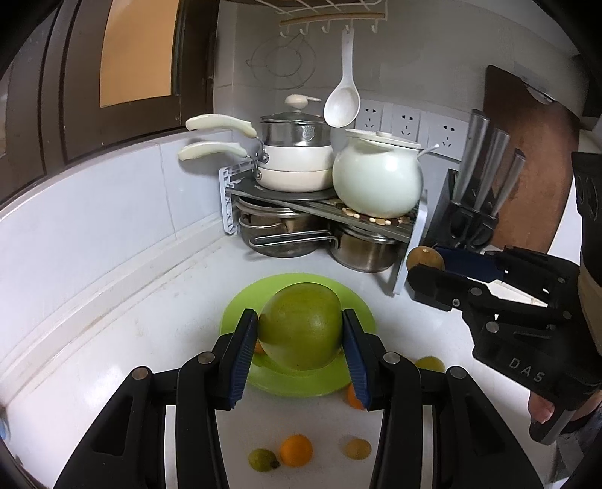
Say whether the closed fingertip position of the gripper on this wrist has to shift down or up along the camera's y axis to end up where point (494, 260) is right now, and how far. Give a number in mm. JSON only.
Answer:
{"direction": "up", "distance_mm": 31}

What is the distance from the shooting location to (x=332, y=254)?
0.50 m

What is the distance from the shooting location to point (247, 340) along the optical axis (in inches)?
3.82

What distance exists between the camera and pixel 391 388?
0.07 m

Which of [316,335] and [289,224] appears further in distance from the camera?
[289,224]

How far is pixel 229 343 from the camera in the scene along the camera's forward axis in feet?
0.29

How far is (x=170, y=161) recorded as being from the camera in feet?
1.18

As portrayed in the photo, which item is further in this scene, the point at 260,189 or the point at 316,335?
the point at 260,189

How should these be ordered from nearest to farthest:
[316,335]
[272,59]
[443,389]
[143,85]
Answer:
[443,389], [316,335], [143,85], [272,59]

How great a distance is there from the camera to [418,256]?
140 mm

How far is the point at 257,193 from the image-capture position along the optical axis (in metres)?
0.42

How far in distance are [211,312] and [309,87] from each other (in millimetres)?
486

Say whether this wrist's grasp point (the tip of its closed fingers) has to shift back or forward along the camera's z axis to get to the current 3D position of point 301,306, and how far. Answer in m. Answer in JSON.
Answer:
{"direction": "back", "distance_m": 0.022}

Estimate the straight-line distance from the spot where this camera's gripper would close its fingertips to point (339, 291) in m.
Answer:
0.26

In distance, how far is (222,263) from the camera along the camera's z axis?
0.46 m

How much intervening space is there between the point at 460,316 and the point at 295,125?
469mm

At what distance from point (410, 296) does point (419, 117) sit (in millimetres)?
375

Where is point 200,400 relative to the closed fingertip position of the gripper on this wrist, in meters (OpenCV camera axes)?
(-0.030, 0.010, -0.074)

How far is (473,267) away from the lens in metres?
0.13

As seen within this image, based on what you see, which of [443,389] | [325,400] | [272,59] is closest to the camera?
[443,389]

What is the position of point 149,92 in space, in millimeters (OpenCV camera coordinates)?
(-302, -329, 307)

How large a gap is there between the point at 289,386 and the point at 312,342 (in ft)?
0.59

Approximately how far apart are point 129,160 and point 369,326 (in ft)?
1.53

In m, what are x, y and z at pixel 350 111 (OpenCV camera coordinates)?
(0.095, -0.261, 0.354)

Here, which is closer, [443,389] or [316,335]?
[443,389]

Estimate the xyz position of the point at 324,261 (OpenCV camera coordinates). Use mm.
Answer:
(54, 14, 479)

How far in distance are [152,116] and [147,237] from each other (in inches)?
9.79
